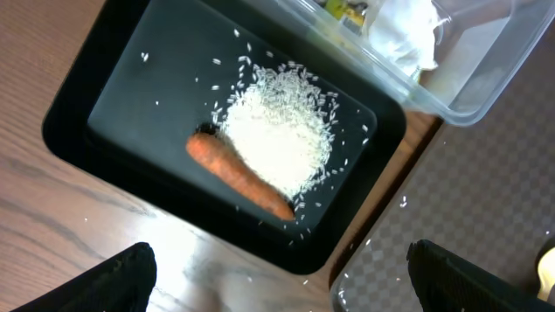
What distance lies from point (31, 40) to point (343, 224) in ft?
1.082

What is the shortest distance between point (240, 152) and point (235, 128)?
0.080ft

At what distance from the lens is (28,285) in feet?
0.930

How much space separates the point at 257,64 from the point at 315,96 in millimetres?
65

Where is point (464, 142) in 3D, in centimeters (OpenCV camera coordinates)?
(20.6, -1.5, 30.9)

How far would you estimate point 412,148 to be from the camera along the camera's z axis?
1.002 feet

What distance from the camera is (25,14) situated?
9.77 inches

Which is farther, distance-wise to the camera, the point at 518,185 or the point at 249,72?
the point at 518,185

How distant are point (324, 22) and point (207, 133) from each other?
14.9 centimetres

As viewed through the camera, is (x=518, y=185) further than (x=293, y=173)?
Yes

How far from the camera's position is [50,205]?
274 mm

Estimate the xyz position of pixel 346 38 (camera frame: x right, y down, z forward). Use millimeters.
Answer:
(46, -78, 189)

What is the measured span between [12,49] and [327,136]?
0.297 metres

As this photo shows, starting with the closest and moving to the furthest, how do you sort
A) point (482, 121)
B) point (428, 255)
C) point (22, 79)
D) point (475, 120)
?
point (428, 255) < point (475, 120) < point (22, 79) < point (482, 121)

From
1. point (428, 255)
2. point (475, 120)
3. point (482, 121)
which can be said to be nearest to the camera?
point (428, 255)

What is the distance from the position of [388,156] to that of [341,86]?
8.2 cm

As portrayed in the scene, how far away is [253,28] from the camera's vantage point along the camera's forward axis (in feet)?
0.866

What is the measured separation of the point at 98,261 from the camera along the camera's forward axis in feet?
0.942

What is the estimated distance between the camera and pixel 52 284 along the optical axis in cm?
28.6

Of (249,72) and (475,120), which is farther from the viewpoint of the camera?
(249,72)

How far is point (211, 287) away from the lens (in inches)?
11.99

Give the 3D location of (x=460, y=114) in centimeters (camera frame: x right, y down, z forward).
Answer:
(13.3, -3.1, 20.3)

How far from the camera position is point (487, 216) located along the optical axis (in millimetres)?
325
